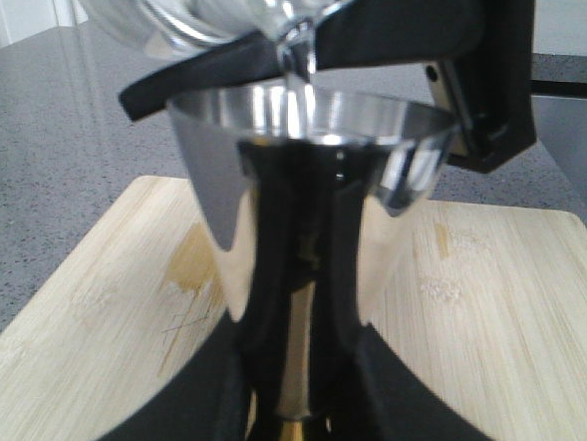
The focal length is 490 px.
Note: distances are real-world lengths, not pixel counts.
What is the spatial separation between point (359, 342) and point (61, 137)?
1.302 feet

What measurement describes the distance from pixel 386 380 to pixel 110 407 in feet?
0.444

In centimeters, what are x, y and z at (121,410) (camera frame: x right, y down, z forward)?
(-6.1, 6.7, 18.1)

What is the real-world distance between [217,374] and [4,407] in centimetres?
14.0

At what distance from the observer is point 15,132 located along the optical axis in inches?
16.44

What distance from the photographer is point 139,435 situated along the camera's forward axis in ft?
0.213

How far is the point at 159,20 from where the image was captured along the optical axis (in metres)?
0.087

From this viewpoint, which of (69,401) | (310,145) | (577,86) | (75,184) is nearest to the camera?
(310,145)

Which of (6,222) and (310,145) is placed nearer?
(310,145)

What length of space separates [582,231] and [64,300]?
0.274 m

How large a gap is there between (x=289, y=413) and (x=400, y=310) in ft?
0.478

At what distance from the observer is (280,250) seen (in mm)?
66

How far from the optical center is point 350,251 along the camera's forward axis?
68 millimetres

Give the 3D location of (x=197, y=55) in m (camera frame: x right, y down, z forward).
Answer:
(-0.018, -0.031, 0.090)

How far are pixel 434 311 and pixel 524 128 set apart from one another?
121mm

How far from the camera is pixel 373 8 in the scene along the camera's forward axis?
90 millimetres

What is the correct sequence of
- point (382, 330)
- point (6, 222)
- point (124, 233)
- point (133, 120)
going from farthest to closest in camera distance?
point (6, 222) > point (124, 233) > point (382, 330) > point (133, 120)

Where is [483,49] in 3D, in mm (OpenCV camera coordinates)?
(45, -41, 116)

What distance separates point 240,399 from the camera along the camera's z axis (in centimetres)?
7.5

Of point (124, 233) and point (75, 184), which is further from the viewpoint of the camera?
point (75, 184)

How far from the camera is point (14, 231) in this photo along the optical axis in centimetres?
29.9

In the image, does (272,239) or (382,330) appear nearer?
(272,239)

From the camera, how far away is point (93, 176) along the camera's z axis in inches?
14.12
